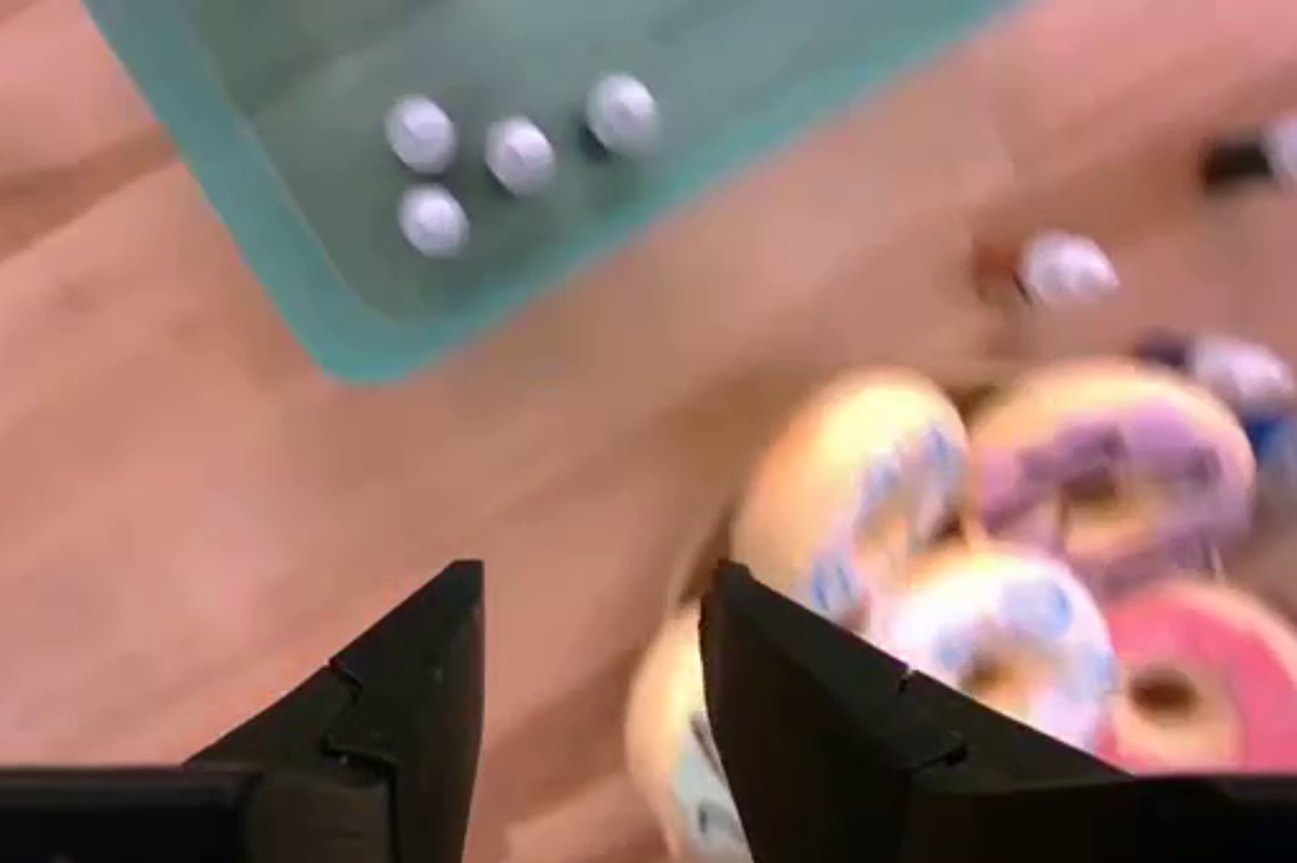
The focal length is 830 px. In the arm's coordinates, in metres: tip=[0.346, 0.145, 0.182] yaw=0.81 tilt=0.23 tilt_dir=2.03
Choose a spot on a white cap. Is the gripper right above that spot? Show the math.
White cap: pixel (432, 217)
Going straight down, the gripper lands at: (523, 450)
Offset right in the image ≈ -0.028 m
Offset up in the image ≈ 0.071 m
Image right, in the arm's axes = (cos(yaw), sin(yaw)) = (cos(0.81), sin(0.81)) = (0.689, 0.724)
Image up, in the arm's axes = (-sin(yaw), cos(yaw)) = (-0.724, 0.689)
Move = offset right * image right + offset up * image up = -0.028 * (0.689, 0.724) + 0.071 * (-0.724, 0.689) = (-0.071, 0.029) m
Target = tip + move = (0.346, 0.145) + (-0.071, 0.029) = (0.275, 0.174) m
Distance to move = sqrt((-0.071)^2 + 0.029^2) = 0.077 m
Lined up (within 0.02 m)? 0.077 >= 0.02, so no
